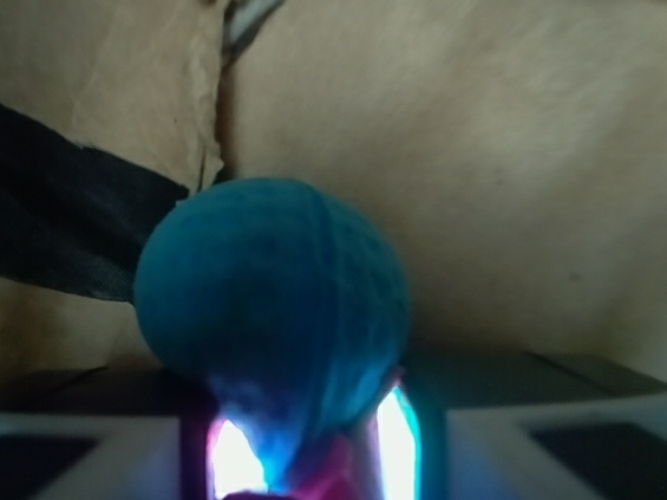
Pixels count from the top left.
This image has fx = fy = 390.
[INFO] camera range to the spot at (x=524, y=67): 2.2 inches
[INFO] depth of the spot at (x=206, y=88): 2.3 inches
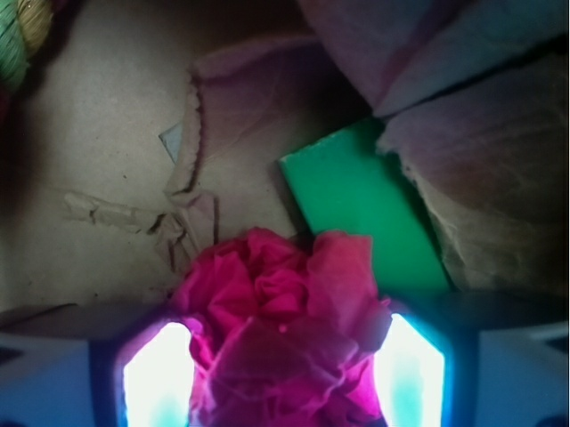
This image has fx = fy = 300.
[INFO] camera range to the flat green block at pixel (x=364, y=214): 2.9 inches
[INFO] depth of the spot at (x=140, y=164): 2.9 inches
